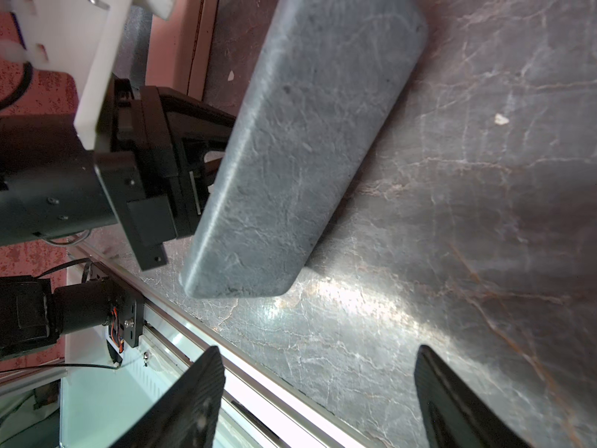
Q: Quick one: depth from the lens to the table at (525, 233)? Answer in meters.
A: 0.109 meters
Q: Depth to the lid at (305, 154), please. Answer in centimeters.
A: 12.4 centimeters
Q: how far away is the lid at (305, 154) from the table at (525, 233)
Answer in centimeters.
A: 10.9 centimeters
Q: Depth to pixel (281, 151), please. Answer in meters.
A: 0.118 meters
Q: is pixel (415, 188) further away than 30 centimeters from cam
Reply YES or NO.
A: NO
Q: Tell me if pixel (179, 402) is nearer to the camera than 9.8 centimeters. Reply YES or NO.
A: YES
